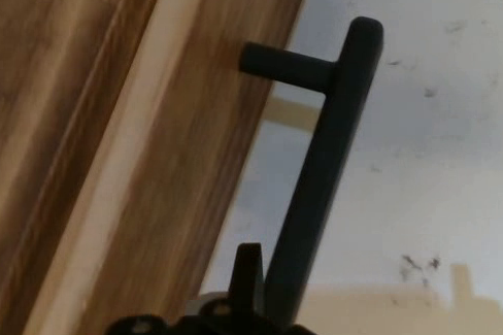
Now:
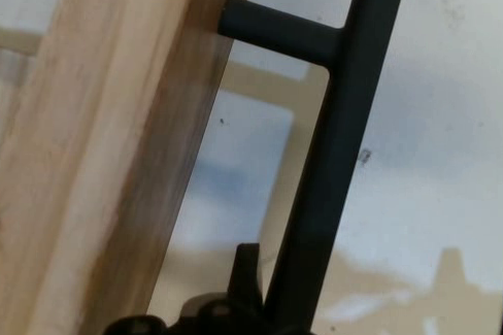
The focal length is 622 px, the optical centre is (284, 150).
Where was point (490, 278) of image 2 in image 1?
out of view
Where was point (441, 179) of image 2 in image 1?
out of view
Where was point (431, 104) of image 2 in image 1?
out of view
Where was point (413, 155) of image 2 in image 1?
out of view
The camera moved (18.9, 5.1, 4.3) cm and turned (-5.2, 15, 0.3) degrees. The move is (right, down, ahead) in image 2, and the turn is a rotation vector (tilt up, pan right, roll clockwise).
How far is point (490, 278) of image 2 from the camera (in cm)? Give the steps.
Match in image 1: out of view, so can't triangulate
Estimated depth ≈ 26.3 cm
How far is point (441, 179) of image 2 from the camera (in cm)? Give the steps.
Match in image 1: out of view, so can't triangulate
Estimated depth ≈ 26.8 cm
